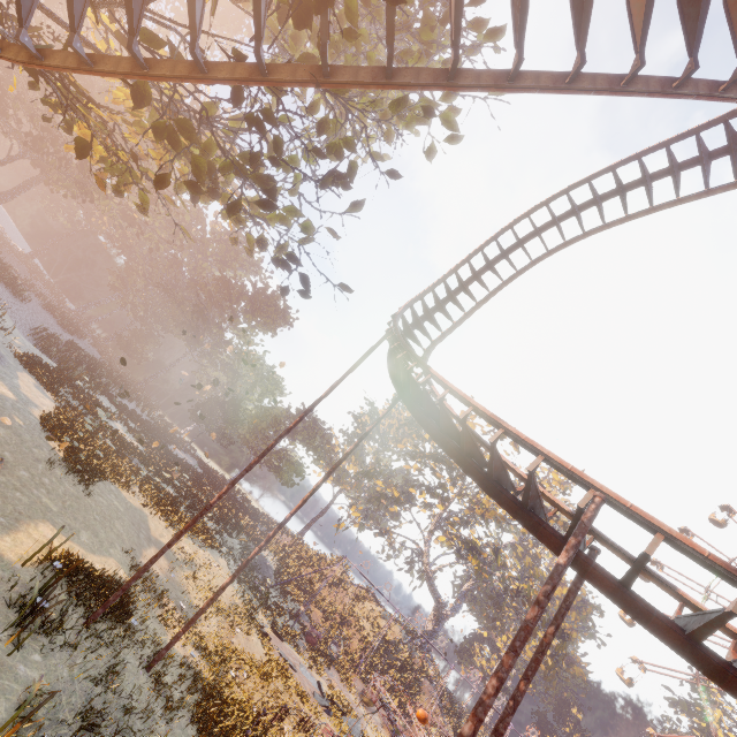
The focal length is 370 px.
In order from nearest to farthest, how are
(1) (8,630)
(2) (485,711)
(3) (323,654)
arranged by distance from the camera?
(2) (485,711)
(1) (8,630)
(3) (323,654)

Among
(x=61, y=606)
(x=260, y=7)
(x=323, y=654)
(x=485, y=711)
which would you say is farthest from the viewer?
(x=323, y=654)

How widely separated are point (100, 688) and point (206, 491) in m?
28.6

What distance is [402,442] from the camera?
6800 cm

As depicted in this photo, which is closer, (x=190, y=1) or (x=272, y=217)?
(x=190, y=1)

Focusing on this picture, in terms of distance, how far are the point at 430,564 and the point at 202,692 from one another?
119 feet

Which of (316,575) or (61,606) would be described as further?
(316,575)

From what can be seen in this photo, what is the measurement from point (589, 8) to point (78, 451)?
71.7 ft

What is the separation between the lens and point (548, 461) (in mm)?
6516

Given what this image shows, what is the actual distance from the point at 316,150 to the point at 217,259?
73224mm

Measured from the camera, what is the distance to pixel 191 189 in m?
8.08

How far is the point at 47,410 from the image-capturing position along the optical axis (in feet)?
62.0

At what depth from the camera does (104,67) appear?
5.67 m

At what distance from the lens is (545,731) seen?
54.4m

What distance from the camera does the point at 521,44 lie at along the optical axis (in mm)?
5141

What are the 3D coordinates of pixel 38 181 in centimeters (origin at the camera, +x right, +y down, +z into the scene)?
(-4208, -2387, 4700)

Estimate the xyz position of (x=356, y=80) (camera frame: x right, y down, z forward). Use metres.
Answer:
(-0.18, -4.24, 5.41)

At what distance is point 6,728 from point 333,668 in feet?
94.5

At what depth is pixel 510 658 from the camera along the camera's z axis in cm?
479

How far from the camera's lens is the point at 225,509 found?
35.6 meters

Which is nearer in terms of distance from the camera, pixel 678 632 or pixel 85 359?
pixel 678 632

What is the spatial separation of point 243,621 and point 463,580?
152 feet

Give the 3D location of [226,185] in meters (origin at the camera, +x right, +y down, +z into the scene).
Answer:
(-4.09, -5.25, 10.59)
